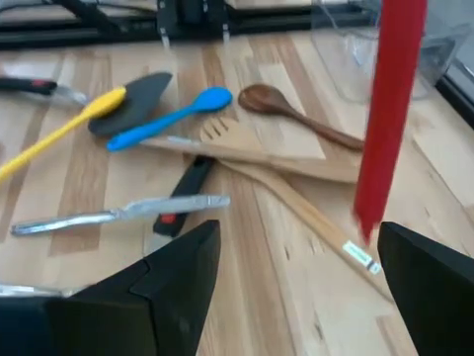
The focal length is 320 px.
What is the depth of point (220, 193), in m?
0.363
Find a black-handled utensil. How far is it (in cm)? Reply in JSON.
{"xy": [170, 222], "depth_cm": 30.5}
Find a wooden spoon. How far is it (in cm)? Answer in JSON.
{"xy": [261, 98], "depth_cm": 46.0}
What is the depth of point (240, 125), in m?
0.426
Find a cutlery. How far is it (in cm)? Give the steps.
Location: (184, 204)
Opposite edges: (11, 227), (228, 196)
Size in the image = sqrt((228 - 11)^2 + (227 - 196)^2) = 219 px
Actual size ≈ 22.1 cm
Distance = focal length * actual size / size in the image = 320 * 22.1 / 219 = 32.3 cm
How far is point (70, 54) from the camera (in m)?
0.534
